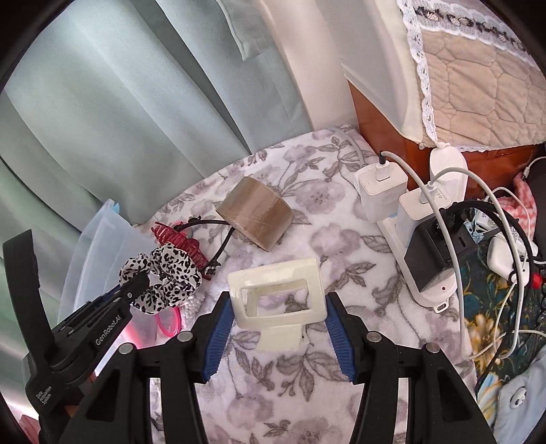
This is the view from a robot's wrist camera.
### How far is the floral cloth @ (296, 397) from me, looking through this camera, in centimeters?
17.1 centimeters

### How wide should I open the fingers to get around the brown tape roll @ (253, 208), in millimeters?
78 millimeters

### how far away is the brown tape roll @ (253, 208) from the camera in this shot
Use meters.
0.224 meters

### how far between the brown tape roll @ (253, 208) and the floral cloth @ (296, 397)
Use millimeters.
208 millimeters

